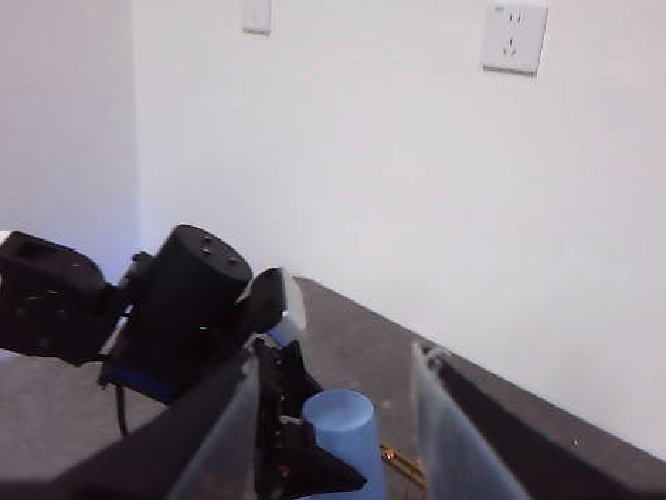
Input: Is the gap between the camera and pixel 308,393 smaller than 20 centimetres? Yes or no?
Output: No
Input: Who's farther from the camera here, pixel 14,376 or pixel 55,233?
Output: Pixel 55,233
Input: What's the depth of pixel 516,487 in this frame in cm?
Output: 8.1 centimetres
